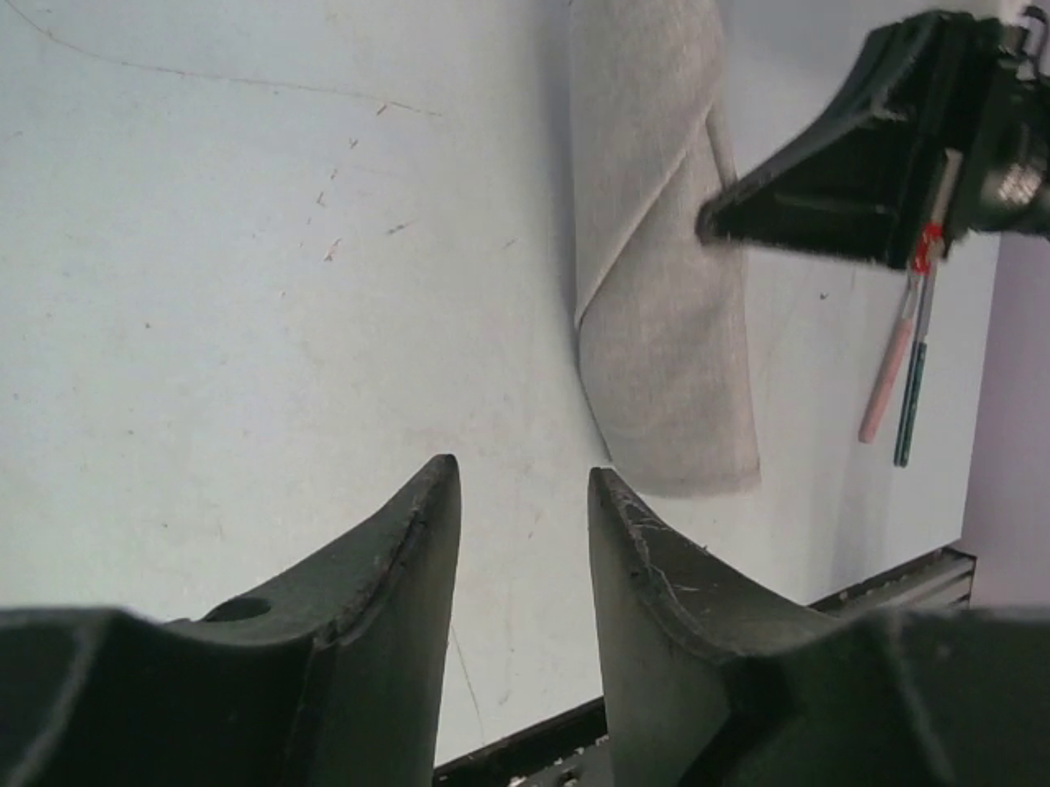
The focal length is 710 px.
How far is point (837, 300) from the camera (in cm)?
54.2
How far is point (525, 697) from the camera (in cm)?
38.4
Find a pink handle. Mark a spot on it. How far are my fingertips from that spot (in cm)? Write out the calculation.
Where the fingertips would meet: at (518, 480), depth ≈ 14.9 cm
Pink handle: at (896, 353), depth ≈ 61.2 cm
Forward = object depth - fingertip depth = 61.2 - 14.9 = 46.3 cm
Right of the fingertips ≈ 32.5 cm
Down from the fingertips ≈ -5.5 cm
Total distance = sqrt(forward^2 + right^2 + down^2) = sqrt(46.3^2 + 32.5^2 + (-5.5)^2) = 56.8 cm
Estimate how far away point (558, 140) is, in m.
0.347
